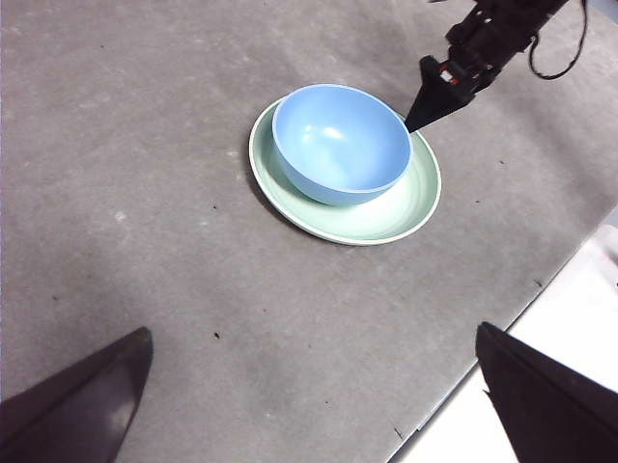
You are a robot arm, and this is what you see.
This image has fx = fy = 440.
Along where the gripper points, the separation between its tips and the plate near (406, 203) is 34.0 cm.
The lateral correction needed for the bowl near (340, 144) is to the right.
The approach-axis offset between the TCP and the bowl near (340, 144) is 37.0 cm.
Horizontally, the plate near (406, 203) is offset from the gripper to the right.
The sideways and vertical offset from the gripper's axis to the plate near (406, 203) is 9.4 cm to the right and 6.2 cm down.
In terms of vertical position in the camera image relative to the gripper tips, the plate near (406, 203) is further up.
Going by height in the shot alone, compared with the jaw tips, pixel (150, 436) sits lower.
